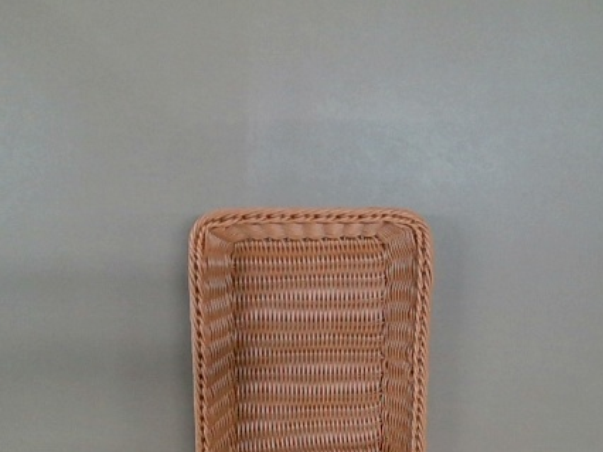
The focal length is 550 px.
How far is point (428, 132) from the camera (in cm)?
59.3
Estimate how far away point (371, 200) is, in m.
0.60
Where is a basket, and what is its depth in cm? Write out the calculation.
Location: (312, 298)
Endpoints: (194, 366), (426, 366)
Span in the image = 426 - 194 = 232 px
Physical span: about 24.2 cm
Depth = focal length * physical span / span in the image = 550 * 24.2 / 232 = 57.4 cm
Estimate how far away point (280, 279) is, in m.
0.61
